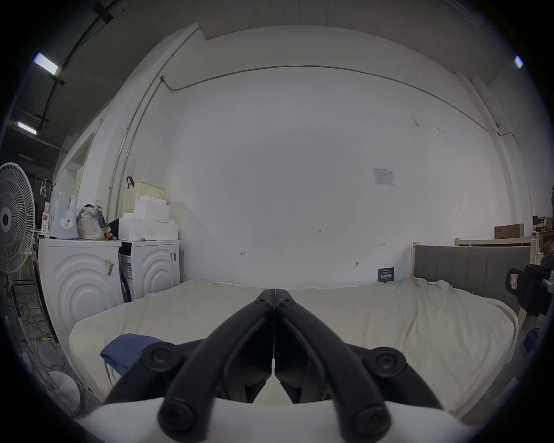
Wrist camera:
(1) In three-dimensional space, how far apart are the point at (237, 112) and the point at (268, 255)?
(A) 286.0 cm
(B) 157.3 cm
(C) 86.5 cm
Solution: B
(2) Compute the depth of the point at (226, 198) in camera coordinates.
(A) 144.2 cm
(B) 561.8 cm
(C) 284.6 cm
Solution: A
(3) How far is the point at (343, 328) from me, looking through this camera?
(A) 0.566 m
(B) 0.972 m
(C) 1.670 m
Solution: A
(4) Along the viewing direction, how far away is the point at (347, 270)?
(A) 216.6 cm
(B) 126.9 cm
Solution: B
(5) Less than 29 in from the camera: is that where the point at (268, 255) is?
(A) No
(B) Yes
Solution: A
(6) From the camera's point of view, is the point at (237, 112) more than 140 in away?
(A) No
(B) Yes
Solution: A
